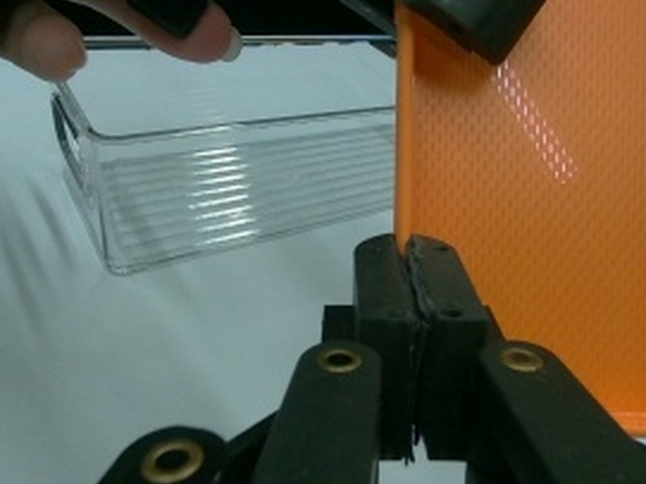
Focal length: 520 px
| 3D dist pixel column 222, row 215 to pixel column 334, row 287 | 8 cm |
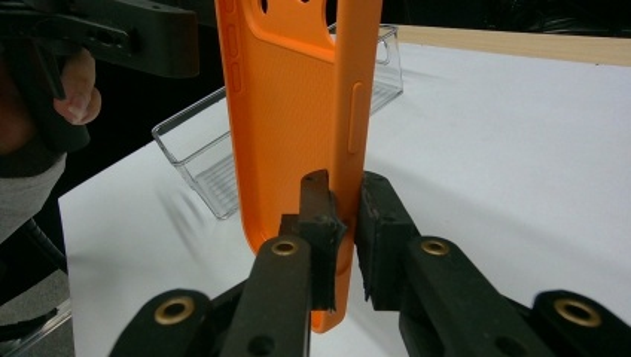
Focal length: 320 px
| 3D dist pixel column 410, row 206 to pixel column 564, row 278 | 10 cm |
